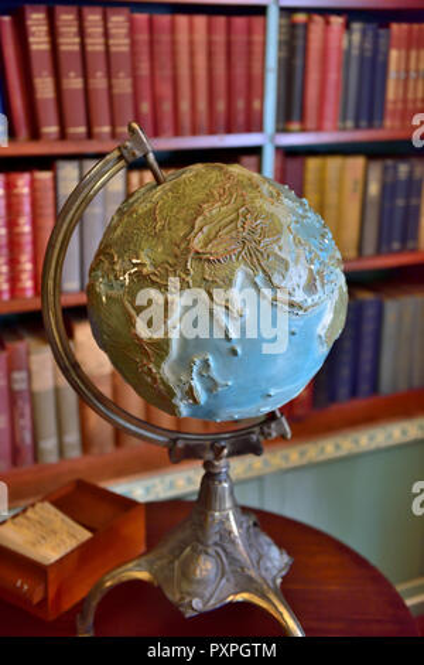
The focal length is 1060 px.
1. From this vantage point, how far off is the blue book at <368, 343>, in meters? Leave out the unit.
2.10
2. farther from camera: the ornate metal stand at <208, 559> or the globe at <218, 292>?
ornate metal stand
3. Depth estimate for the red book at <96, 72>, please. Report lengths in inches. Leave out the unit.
69
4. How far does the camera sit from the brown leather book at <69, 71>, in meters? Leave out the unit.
1.72
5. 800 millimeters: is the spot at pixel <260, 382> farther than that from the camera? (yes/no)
yes
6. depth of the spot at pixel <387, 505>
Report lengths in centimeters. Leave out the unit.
226
